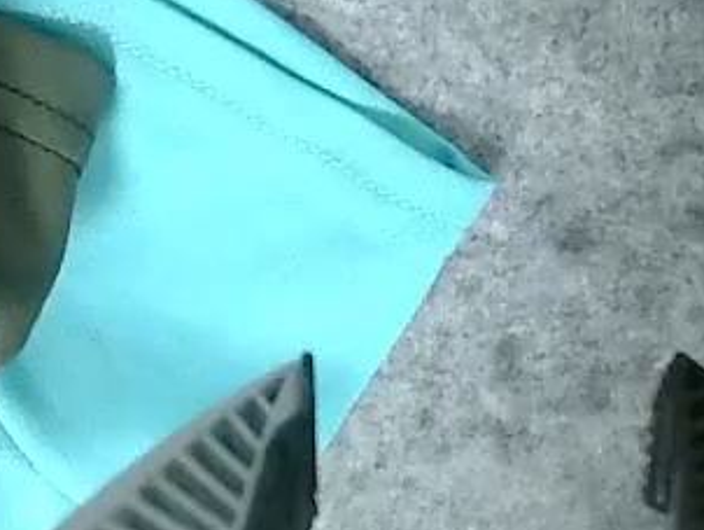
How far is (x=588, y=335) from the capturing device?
212mm

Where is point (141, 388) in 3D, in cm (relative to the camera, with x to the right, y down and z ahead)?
(-4.0, 2.3, 20.2)

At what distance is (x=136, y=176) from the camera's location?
19.4cm

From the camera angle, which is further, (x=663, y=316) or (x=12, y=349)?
(x=663, y=316)

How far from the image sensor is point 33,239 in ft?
0.574

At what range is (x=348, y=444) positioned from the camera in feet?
0.734

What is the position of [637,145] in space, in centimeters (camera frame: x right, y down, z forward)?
(5.4, -2.2, 19.6)

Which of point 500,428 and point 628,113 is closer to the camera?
point 628,113

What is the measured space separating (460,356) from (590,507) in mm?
49

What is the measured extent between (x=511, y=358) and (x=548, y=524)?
4.3 centimetres

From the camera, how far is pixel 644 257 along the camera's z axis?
0.205 metres

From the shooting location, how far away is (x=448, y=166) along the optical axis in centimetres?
19.1

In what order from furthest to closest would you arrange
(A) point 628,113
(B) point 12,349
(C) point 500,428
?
(C) point 500,428 → (A) point 628,113 → (B) point 12,349

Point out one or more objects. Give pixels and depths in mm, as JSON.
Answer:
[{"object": "teal shirt", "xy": [229, 213], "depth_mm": 196}]

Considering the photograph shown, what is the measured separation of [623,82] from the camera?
191 millimetres

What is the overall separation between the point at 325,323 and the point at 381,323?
11 millimetres

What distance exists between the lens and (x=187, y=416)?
8.01 inches

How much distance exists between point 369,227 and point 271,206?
0.061 feet
